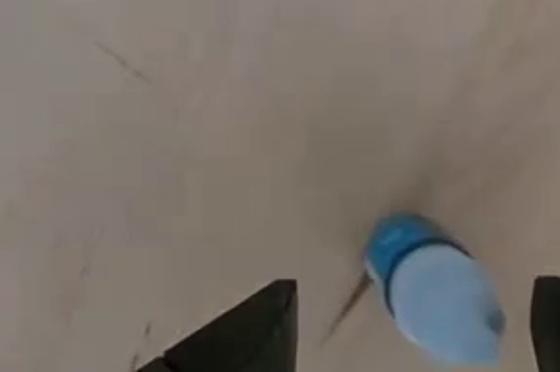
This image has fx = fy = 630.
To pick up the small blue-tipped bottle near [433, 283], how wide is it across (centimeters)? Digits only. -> 1.7
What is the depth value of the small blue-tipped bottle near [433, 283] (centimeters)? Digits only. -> 10.4
